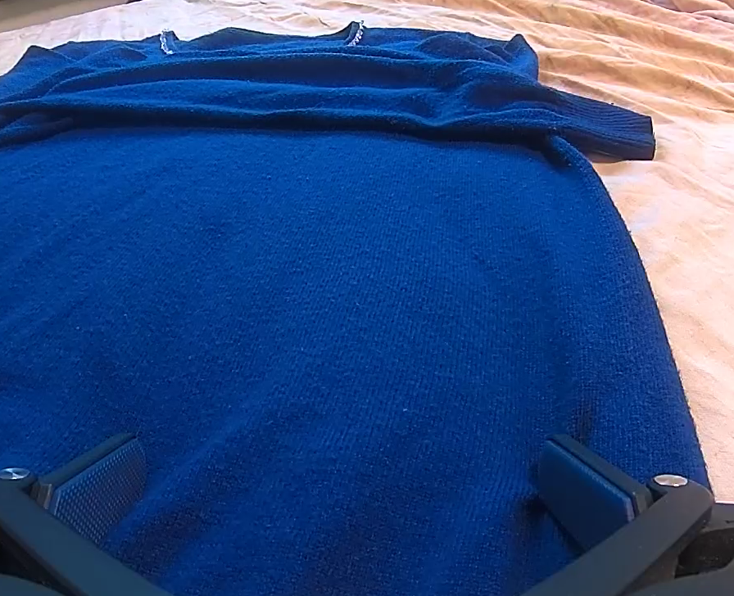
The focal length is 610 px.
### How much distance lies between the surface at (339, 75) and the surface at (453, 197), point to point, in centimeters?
15.6 centimeters.

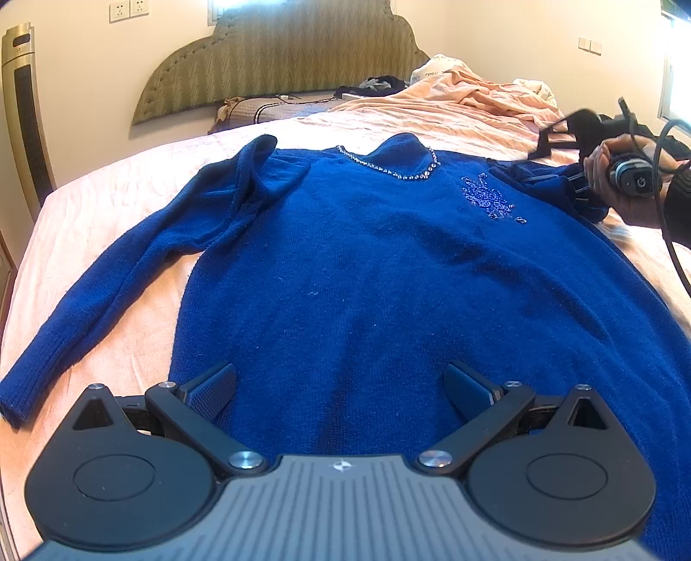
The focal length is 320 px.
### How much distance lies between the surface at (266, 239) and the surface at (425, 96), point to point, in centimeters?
90.6 centimeters.

